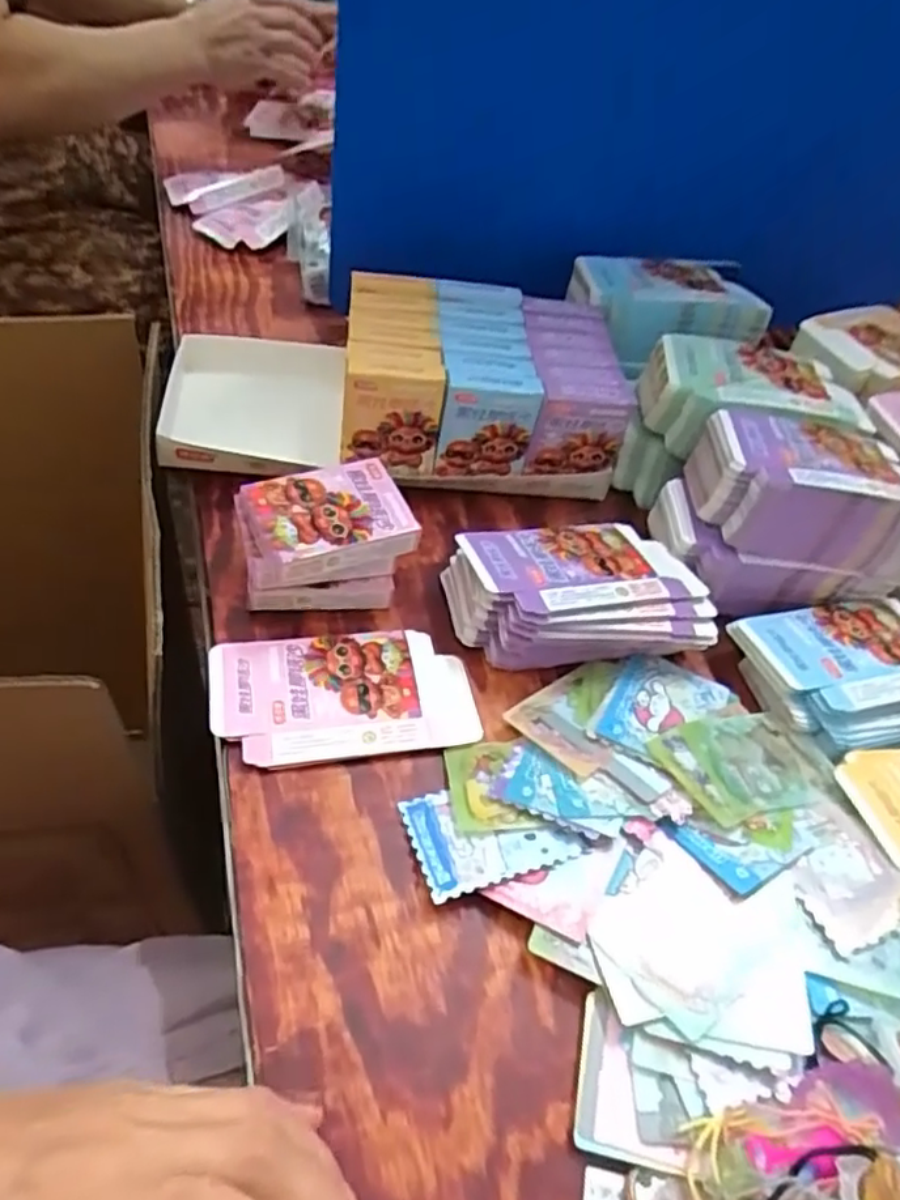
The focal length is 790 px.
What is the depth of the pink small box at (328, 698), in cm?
47.0
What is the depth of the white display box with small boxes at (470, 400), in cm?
60.9
